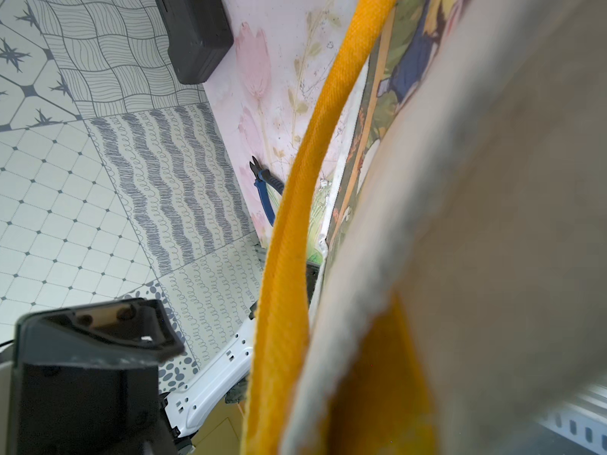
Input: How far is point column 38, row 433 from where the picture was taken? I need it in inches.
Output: Somewhere near 5.6 inches.
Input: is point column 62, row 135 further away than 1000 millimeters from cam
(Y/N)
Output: N
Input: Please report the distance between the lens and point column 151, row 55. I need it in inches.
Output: Roughly 23.9 inches.
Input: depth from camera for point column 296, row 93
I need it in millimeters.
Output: That's 389 millimeters.
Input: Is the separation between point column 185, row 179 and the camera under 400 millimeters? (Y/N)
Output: N
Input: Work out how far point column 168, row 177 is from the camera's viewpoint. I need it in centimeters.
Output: Depth: 63.9 centimeters.
